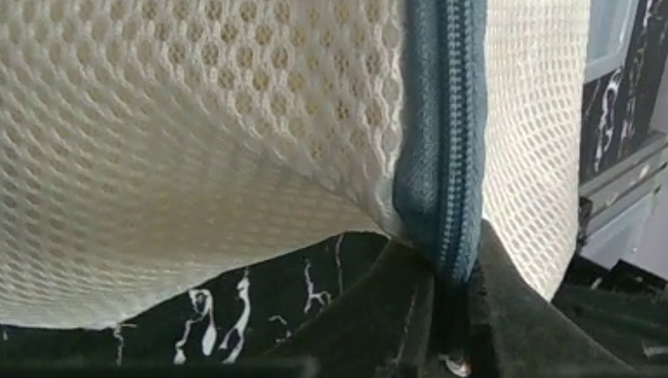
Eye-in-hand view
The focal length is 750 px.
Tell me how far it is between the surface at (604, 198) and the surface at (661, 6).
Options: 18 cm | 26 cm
18 cm

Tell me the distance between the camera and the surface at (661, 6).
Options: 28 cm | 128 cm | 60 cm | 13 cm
60 cm

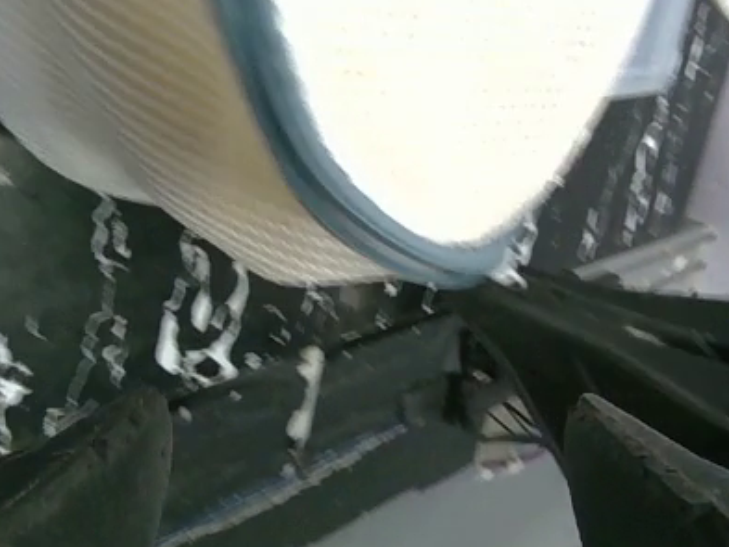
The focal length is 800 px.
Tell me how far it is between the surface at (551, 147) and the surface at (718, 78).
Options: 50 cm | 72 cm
50 cm

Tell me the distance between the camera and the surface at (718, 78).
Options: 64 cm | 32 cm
64 cm

